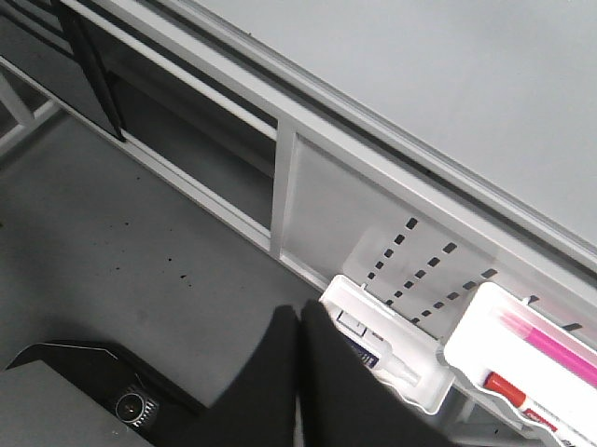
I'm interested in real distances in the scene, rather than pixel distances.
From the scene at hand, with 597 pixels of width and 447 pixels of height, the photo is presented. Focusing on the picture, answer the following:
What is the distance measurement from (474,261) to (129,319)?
34.51 inches

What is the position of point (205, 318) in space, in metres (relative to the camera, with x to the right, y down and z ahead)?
(-0.226, 0.247, 1.072)

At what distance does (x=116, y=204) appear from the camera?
118.6 cm

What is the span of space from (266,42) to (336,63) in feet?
0.202

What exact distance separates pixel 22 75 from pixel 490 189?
819mm

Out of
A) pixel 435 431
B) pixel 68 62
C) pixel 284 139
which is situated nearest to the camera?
pixel 435 431

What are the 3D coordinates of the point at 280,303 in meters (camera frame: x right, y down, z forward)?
(-0.052, 0.216, 1.096)

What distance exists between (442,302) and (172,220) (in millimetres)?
830

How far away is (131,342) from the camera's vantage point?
103.8 centimetres

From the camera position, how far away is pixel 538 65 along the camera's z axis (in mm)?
231

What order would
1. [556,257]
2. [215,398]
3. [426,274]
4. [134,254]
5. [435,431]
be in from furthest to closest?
[134,254]
[215,398]
[426,274]
[556,257]
[435,431]

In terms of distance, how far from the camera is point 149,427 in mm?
832

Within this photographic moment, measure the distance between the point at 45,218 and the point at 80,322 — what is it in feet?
0.975

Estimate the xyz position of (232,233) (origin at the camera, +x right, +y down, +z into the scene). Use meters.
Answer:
(-0.178, 0.051, 1.171)

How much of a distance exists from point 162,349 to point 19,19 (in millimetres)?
713

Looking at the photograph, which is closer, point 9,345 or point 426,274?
point 426,274

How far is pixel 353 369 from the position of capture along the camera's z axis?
0.082 metres

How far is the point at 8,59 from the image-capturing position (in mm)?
773

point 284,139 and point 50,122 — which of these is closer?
point 284,139

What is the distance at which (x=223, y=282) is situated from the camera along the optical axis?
3.650 ft

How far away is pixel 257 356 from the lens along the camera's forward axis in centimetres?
8.7

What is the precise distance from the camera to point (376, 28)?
10.67 inches

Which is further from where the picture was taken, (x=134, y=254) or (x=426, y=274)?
(x=134, y=254)
